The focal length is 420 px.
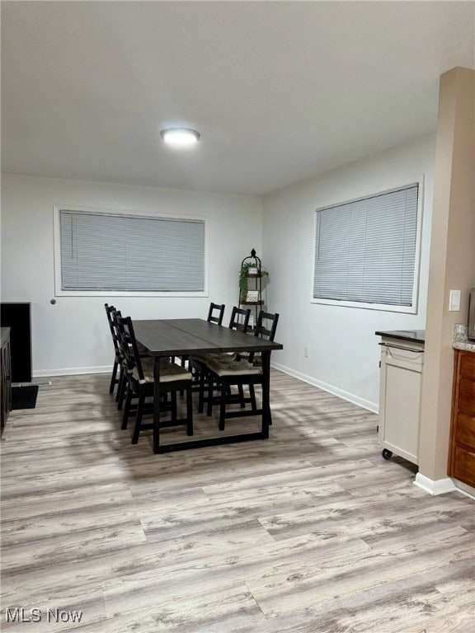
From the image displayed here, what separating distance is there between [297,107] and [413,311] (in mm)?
1960

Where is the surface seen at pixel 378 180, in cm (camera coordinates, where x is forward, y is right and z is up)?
(411, 137, 132)

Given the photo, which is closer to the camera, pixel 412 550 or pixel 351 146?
pixel 412 550

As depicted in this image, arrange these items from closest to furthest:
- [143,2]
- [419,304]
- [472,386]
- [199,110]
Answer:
[143,2]
[472,386]
[199,110]
[419,304]

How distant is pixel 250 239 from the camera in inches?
254

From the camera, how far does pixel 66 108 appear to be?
10.2ft

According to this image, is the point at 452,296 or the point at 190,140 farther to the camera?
the point at 190,140

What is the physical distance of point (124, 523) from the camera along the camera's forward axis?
225cm

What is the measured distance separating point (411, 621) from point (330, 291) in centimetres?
362

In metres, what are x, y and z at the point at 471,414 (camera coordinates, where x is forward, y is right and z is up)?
(2.51, 1.39, -0.58)

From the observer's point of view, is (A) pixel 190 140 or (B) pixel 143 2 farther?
(A) pixel 190 140

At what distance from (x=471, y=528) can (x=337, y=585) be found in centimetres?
91

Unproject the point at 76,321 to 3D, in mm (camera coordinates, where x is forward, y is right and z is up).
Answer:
(5605, -2138, -60)

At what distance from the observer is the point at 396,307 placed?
3920 millimetres

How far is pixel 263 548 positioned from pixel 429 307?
1.69 m

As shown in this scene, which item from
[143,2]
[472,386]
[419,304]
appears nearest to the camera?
[143,2]

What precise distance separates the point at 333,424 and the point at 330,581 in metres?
2.07

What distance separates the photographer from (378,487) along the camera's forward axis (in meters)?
2.69

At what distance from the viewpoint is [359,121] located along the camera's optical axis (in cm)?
331

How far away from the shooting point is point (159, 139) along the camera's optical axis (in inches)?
148

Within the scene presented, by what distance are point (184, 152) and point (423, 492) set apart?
3.54 m

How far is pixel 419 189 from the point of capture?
11.9 feet

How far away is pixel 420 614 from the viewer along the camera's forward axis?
5.46 feet
